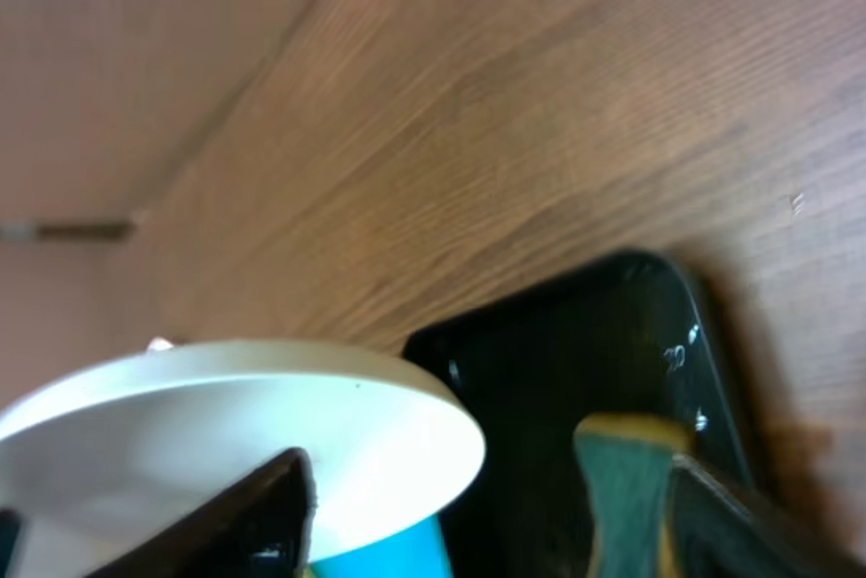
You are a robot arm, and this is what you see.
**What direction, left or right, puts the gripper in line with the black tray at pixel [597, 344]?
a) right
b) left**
a

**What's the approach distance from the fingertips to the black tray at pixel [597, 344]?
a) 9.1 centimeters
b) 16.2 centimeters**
b

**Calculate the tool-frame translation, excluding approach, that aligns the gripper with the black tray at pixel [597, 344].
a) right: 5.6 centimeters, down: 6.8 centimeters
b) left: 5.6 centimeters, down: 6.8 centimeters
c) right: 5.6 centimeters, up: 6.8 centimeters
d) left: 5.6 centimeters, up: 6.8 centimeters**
a

